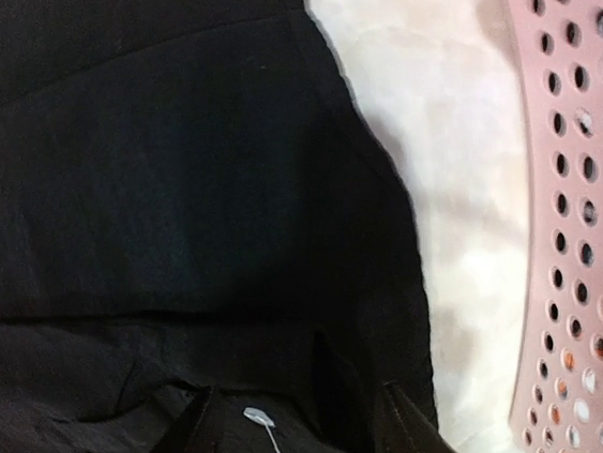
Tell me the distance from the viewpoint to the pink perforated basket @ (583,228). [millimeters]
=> 101
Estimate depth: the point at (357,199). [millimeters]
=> 127
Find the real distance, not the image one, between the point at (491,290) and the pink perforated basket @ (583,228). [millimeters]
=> 53
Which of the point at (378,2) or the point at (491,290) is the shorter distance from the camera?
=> point at (378,2)
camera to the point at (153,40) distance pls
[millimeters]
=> 113
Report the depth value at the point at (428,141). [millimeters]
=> 129
